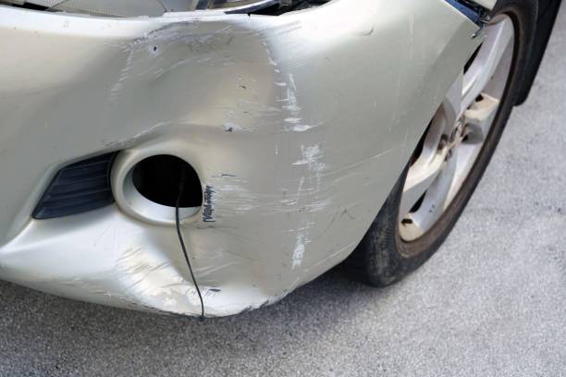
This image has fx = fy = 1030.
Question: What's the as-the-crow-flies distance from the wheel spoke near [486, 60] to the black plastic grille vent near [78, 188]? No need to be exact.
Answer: roughly 3 feet

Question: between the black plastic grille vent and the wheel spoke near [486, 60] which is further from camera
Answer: the wheel spoke

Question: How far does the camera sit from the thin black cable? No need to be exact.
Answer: roughly 5 feet

